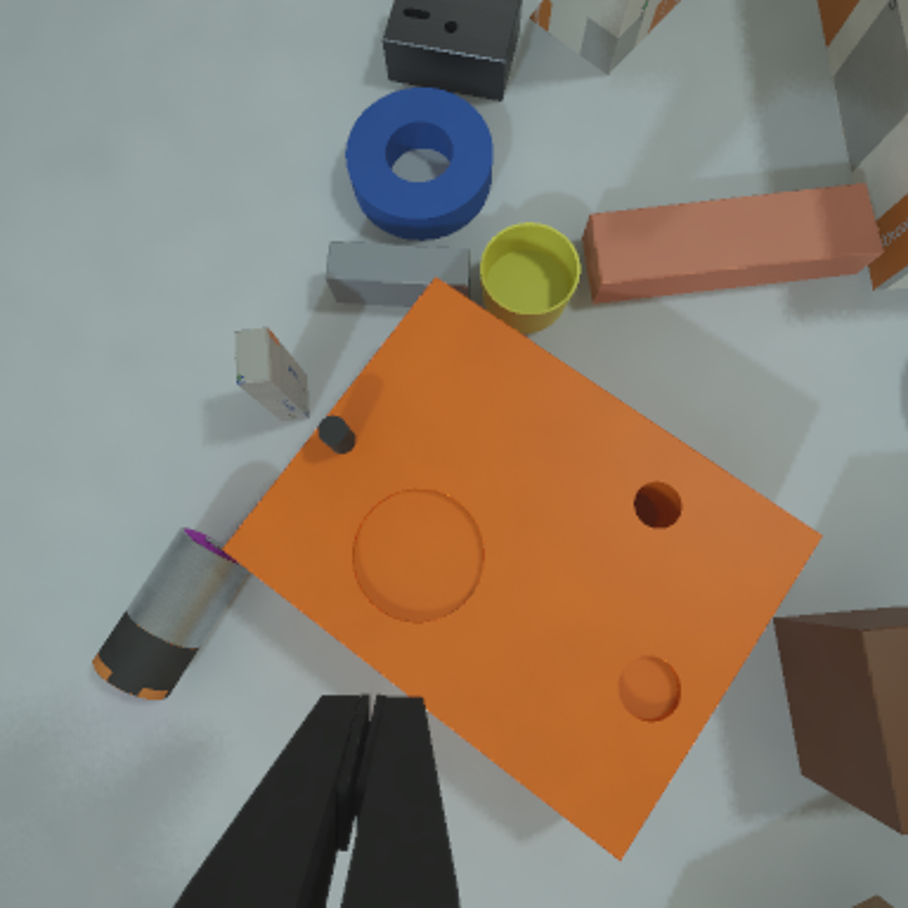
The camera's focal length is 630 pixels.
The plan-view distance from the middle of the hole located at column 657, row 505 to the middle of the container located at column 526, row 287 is 11.5cm.
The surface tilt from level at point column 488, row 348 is 0 degrees.
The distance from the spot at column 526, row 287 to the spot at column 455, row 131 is 8.1cm.
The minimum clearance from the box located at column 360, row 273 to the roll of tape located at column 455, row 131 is 1.7cm.
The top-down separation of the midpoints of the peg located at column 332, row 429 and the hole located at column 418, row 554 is 5.0cm.
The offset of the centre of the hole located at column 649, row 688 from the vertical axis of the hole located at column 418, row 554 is 9.1cm.
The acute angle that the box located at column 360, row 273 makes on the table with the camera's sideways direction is 4 degrees.
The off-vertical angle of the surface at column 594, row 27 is 0 degrees.
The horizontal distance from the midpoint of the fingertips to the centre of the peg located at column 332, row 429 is 7.9cm.
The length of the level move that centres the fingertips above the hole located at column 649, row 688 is 7.9cm.
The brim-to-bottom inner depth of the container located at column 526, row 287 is 1.9cm.
